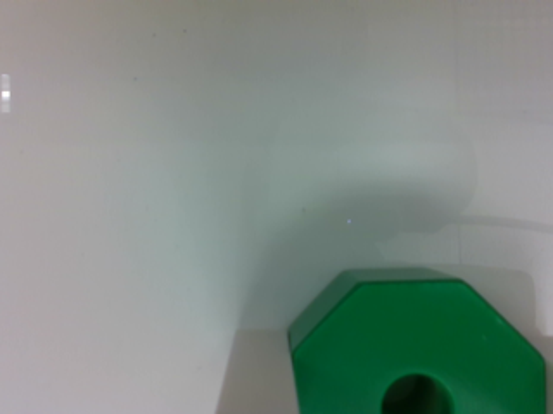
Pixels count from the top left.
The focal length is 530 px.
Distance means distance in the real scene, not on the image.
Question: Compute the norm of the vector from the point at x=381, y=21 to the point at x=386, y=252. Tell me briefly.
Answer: It's about 66 millimetres.

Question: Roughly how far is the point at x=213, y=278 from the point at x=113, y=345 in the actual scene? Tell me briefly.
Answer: Straight line: 34 millimetres.

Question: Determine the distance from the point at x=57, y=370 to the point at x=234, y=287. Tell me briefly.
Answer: I get 54 millimetres.

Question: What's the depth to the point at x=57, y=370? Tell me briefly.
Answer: Close to 150 millimetres.

